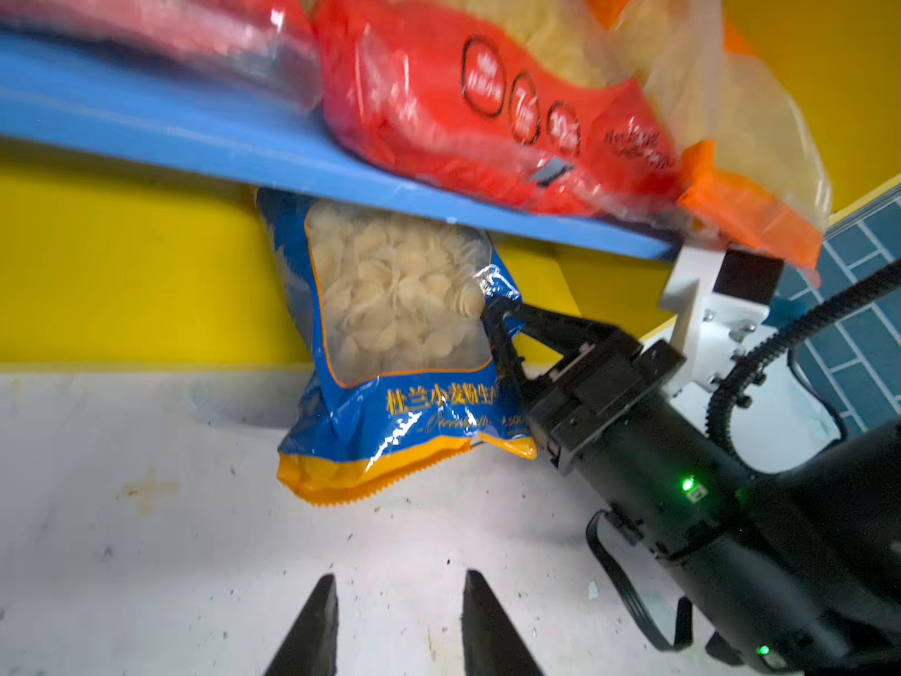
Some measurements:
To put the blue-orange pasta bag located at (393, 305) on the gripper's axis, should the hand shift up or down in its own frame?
up

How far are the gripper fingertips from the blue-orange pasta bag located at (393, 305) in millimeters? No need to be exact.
128

